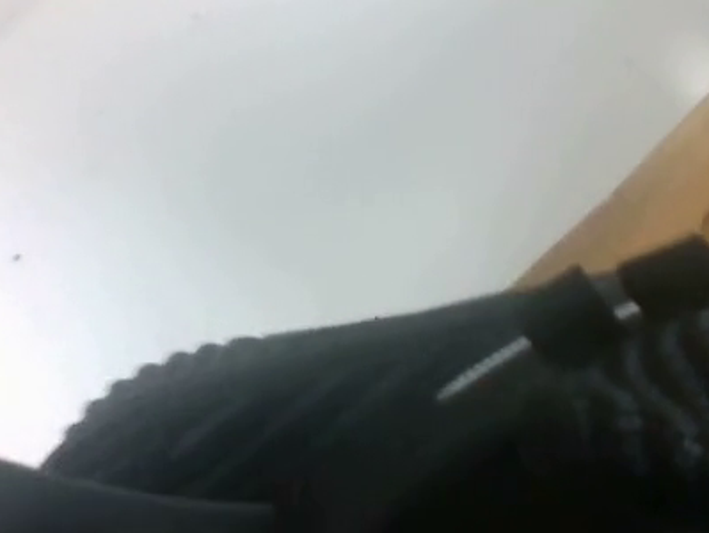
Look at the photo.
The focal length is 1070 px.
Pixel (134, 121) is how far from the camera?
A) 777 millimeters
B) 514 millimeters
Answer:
B
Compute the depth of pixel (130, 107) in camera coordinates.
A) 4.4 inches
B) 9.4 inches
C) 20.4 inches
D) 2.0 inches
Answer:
C
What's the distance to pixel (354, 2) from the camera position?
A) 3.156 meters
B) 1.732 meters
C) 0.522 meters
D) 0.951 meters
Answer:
C
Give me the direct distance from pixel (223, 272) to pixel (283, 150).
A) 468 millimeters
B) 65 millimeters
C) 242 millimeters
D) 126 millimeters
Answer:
B
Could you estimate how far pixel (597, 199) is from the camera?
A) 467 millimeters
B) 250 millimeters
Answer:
A
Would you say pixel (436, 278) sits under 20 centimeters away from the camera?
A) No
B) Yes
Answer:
A
